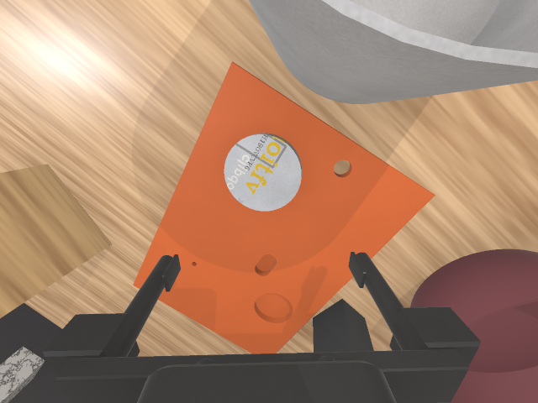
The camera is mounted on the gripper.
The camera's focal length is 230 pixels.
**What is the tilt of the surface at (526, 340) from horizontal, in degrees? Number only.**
0

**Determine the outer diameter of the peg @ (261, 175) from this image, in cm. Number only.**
4.9

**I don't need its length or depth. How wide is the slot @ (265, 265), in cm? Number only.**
1.2

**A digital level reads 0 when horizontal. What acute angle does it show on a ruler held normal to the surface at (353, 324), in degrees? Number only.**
0

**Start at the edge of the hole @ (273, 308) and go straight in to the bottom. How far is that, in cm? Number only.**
0.6

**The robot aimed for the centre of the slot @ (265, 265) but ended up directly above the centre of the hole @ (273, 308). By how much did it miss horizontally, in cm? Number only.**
4.3

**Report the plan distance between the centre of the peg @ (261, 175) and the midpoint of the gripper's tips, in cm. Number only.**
4.1

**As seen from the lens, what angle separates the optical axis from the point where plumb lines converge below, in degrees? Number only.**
23

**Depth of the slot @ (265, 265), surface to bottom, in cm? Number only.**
0.6

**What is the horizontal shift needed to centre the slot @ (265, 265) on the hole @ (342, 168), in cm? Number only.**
9.2

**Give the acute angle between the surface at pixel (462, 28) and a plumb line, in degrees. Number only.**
90

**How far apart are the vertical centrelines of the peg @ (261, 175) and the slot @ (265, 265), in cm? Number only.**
7.5

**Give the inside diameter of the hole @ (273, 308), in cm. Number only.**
3.3

